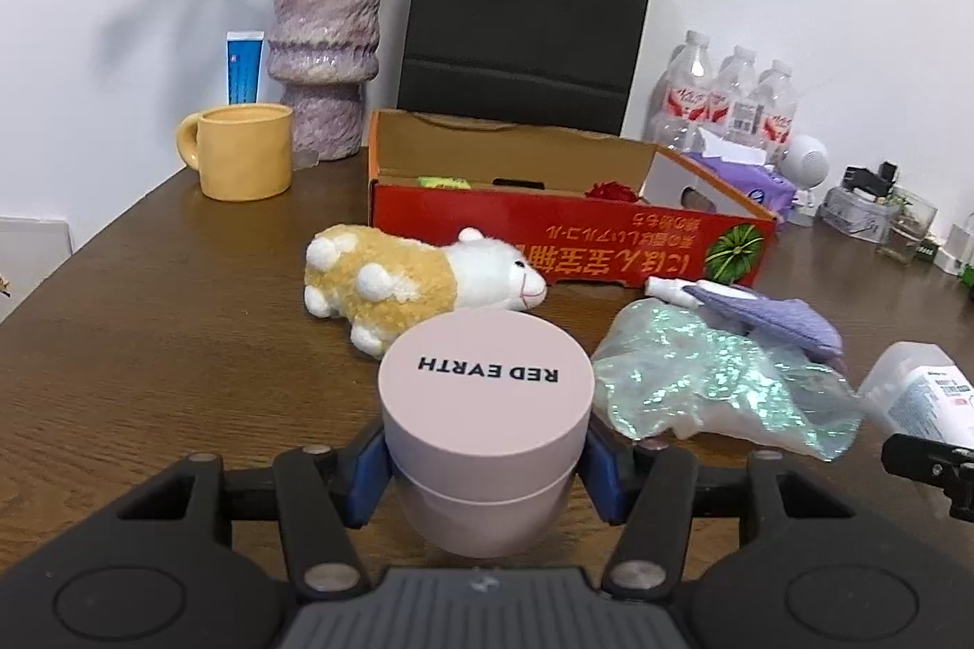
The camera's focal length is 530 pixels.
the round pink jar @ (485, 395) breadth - 46 millimeters
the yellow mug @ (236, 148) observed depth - 415 millimeters
